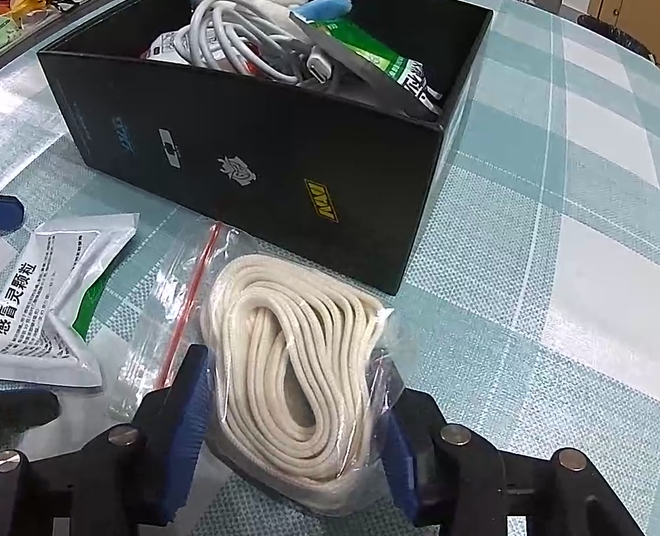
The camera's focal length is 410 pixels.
(1) How far off is the black box at 269,172 from the spot at pixel 51,227?
Solution: 0.113 meters
(2) The spot at pixel 114,35 is how far from the spot at pixel 490,448?
Solution: 0.229 meters
(3) camera to the spot at pixel 380,344 distance pls
Solution: 0.117 meters
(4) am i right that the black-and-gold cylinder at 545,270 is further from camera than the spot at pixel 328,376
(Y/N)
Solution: I can't answer that: there isn't a black-and-gold cylinder in the photo.
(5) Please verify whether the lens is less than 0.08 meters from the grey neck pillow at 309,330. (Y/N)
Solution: I don't see a grey neck pillow.
